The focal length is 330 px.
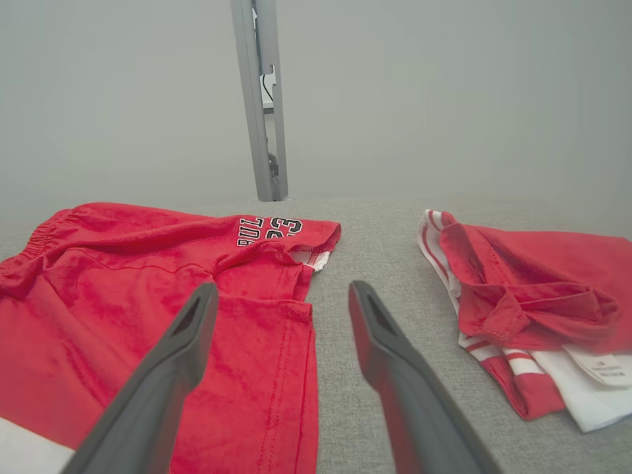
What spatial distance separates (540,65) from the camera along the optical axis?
655mm

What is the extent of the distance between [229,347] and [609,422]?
21.2 cm

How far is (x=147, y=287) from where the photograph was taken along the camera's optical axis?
0.24 metres

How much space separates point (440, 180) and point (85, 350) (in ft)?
2.40

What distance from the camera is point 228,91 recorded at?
0.63 meters

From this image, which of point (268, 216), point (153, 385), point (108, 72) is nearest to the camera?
point (153, 385)

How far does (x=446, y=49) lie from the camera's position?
63.1cm

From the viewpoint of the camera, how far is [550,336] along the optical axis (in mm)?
201

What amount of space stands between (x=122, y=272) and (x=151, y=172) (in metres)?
0.49

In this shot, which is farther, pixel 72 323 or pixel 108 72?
pixel 108 72

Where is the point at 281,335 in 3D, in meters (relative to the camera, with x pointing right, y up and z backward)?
(-0.023, -0.066, -0.212)

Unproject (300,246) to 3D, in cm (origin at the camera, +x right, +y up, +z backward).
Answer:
(-1.4, -0.9, -28.8)

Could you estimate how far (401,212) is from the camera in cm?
39.8

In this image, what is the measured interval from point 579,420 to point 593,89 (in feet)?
2.46

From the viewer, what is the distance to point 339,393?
185 millimetres

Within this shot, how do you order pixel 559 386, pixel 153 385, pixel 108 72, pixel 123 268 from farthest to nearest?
pixel 108 72 → pixel 123 268 → pixel 559 386 → pixel 153 385

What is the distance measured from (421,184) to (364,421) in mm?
655

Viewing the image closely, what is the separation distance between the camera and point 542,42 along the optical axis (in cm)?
63.7

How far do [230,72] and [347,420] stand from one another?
0.63m

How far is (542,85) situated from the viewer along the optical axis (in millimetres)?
673

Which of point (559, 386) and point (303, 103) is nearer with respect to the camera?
point (559, 386)

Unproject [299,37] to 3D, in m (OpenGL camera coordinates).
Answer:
(-0.031, 0.355, -0.604)
